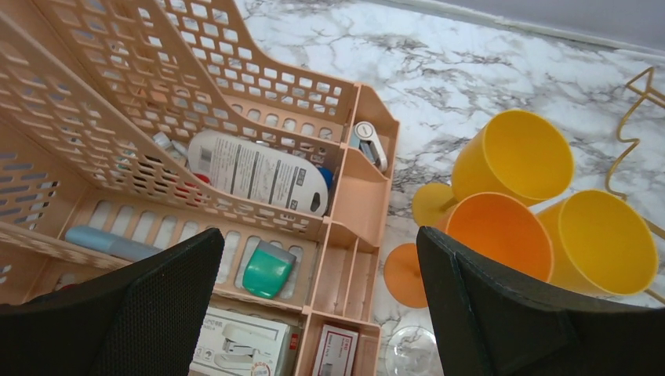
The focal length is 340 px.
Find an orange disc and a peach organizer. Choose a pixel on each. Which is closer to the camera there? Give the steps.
Orange disc: pixel (402, 277), depth ≈ 38.9 cm
Peach organizer: pixel (125, 70), depth ≈ 29.7 cm
Depths: 29.7 < 38.9
Answer: peach organizer
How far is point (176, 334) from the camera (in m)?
0.105
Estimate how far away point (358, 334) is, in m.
0.345
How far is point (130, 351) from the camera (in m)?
0.081
